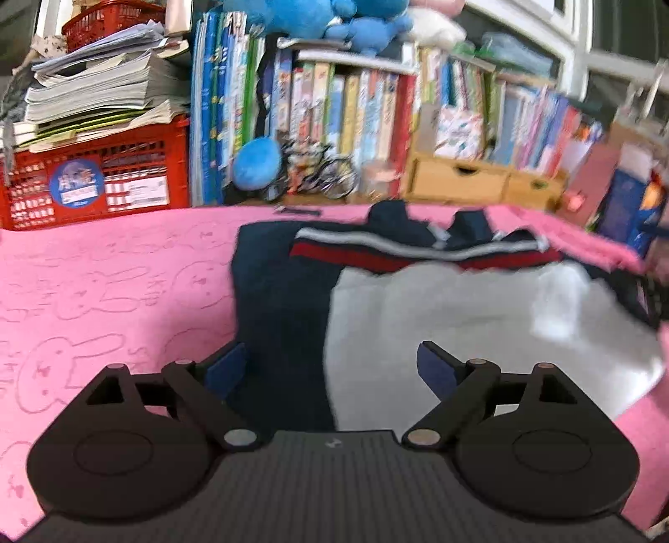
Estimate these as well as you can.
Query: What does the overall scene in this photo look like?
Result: A navy and white garment with a red stripe lies on a pink surface printed with cartoon rabbits. Behind it are rows of books, a red crate stacked with papers, a small model bicycle and some plush toys. A dark two-fingered gripper fills the bottom of the view.
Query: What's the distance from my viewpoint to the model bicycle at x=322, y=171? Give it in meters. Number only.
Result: 0.470
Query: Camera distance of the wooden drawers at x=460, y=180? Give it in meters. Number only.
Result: 0.530
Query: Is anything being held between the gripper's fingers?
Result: No, the gripper's fingers are apart with nothing held between them.
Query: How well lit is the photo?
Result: It is brightly lit, and the main objects are easy to make out.
